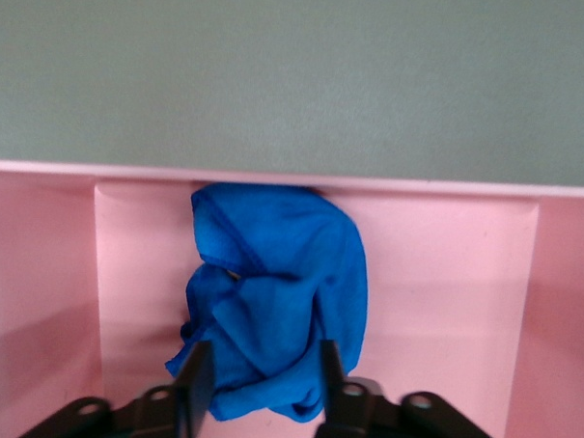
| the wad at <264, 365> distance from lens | 0.22 meters |
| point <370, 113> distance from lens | 0.25 meters |
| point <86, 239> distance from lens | 0.24 meters |
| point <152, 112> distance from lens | 0.24 meters |
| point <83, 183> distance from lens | 0.24 meters |
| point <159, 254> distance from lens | 0.26 meters |
